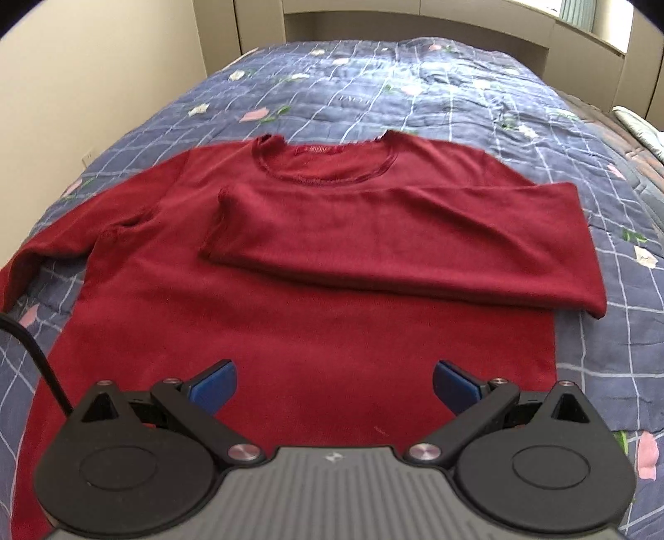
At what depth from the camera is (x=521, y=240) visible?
0.674 feet

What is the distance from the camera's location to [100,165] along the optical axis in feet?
1.271

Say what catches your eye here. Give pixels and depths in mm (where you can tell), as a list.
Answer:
- blue checked floral quilt [415, 92]: 477 mm
- black cable [41, 364]
- dark red long-sleeved sweater [257, 299]: 209 mm

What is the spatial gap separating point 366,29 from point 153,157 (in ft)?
5.620

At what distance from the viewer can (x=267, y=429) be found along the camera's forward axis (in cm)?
15.2

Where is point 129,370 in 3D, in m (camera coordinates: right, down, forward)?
(-0.144, 0.056, 0.174)

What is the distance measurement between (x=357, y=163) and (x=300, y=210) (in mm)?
106

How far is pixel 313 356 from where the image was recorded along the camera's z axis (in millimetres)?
180

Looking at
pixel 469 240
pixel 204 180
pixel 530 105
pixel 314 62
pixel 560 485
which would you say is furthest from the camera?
pixel 314 62

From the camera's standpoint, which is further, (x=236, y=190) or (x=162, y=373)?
(x=236, y=190)

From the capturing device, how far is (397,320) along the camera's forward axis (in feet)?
0.624

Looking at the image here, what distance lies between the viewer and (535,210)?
22.2 cm

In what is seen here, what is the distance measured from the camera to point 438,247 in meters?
0.216

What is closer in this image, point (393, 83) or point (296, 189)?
point (296, 189)

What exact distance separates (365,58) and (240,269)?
77.8 cm

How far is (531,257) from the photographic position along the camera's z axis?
0.639ft

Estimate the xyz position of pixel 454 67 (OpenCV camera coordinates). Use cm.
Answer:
(30.4, -57.3, 59.5)

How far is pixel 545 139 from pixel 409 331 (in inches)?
17.04
